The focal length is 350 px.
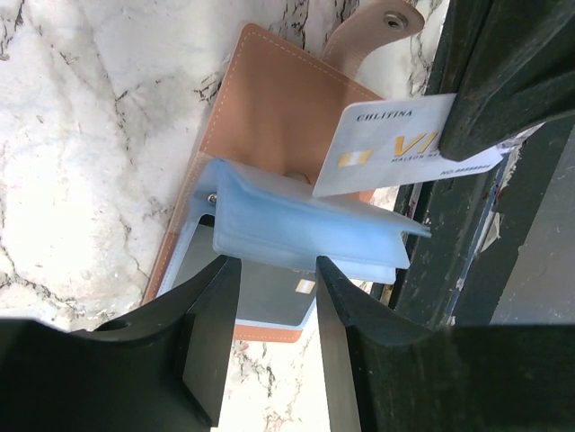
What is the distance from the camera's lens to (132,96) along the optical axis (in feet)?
0.470

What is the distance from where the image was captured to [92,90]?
0.449 ft

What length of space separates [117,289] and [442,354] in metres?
0.174

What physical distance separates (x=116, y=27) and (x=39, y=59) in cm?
3.0

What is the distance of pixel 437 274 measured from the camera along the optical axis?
276mm

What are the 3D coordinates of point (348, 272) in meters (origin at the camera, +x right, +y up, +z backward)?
(0.026, -0.023, -0.155)

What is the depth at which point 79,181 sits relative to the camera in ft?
0.484

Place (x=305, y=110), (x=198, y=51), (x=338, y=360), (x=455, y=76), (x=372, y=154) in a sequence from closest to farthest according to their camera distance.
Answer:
(x=338, y=360), (x=455, y=76), (x=372, y=154), (x=198, y=51), (x=305, y=110)

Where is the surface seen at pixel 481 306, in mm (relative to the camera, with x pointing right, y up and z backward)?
(173, -78, -315)

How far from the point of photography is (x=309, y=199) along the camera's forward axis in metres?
0.135

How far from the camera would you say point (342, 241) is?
0.486 ft

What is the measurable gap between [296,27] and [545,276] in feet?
1.123

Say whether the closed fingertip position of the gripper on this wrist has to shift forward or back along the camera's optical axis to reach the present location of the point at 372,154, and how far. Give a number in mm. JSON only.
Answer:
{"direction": "back", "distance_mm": 29}

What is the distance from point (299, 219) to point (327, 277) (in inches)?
1.29

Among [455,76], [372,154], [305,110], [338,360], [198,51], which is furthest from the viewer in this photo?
[305,110]

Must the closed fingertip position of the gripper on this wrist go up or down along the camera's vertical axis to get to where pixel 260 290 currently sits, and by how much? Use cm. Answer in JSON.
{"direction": "down", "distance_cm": 2.0}

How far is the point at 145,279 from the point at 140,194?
45 millimetres

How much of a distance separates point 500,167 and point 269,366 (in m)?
0.216

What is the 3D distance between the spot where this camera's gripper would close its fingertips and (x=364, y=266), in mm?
41

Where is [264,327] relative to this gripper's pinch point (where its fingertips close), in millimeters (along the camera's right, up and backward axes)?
(-9, -46, -66)

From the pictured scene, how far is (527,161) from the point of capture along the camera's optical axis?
260 mm

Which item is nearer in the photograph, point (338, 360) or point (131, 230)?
point (338, 360)

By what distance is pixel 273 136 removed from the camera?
0.167 metres

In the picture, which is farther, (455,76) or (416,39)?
(416,39)

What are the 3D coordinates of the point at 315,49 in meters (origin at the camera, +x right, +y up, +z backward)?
(0.012, 0.081, -0.166)

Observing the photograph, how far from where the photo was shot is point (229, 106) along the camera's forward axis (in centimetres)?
15.4

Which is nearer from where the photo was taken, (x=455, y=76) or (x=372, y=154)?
(x=455, y=76)
